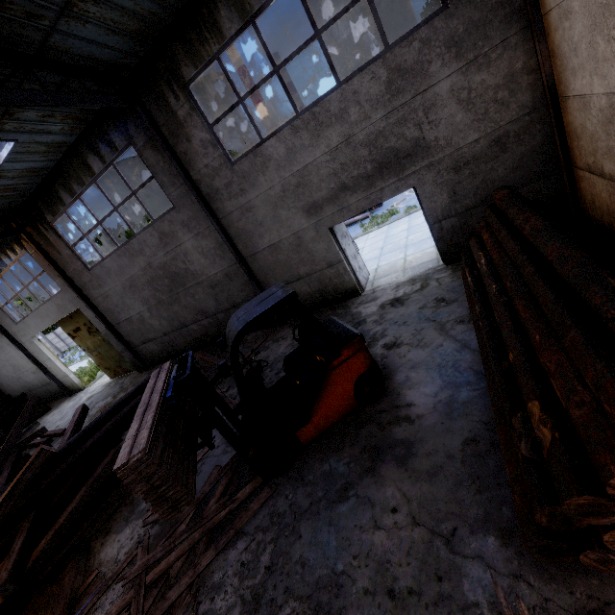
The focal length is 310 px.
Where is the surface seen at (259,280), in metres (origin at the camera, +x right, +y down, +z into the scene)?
(-1.53, -0.88, 9.91)

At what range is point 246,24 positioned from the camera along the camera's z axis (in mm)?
6582

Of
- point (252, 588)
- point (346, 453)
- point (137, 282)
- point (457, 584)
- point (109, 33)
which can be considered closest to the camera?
point (457, 584)

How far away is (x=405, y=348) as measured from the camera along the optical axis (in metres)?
5.97

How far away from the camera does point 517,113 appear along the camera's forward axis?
6.00 meters

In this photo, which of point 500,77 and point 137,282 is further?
point 137,282

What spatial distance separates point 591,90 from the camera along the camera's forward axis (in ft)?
15.0

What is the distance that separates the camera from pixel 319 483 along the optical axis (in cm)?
438

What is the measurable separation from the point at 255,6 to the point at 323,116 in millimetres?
2446

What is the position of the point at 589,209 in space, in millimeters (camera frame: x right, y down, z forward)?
(5575, -1947, 6078)

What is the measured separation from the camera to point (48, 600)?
17.0 feet

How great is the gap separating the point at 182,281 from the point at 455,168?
902cm

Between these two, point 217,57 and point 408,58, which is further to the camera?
point 217,57

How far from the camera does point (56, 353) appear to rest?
50938 mm

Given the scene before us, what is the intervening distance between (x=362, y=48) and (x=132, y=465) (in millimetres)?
100503

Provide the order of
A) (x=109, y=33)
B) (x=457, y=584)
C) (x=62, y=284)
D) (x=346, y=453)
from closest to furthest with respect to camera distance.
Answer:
(x=457, y=584) → (x=346, y=453) → (x=109, y=33) → (x=62, y=284)

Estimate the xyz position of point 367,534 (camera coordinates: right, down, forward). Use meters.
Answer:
(0.68, 2.58, 3.49)

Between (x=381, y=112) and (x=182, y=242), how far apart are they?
695 cm

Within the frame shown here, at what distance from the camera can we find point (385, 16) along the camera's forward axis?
7394 centimetres

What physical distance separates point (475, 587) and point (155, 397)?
14.2 ft

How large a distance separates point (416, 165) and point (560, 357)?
5568mm

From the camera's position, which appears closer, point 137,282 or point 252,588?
point 252,588

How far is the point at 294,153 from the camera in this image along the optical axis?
299 inches
